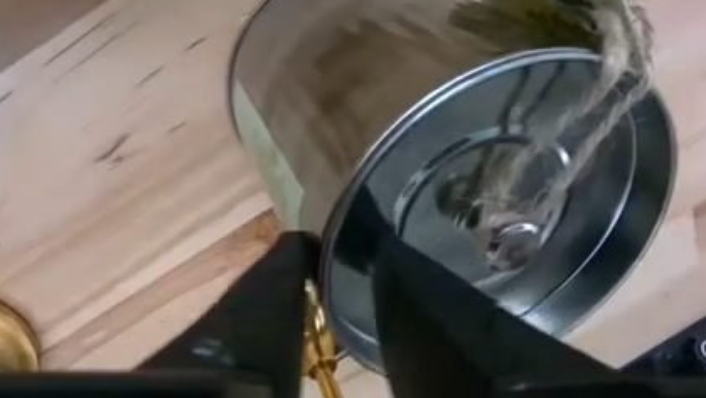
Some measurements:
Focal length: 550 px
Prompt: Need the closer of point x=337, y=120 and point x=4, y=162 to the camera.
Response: point x=337, y=120

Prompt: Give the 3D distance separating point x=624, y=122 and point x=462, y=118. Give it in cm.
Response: 3.6

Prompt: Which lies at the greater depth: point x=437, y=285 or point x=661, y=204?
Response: point x=661, y=204

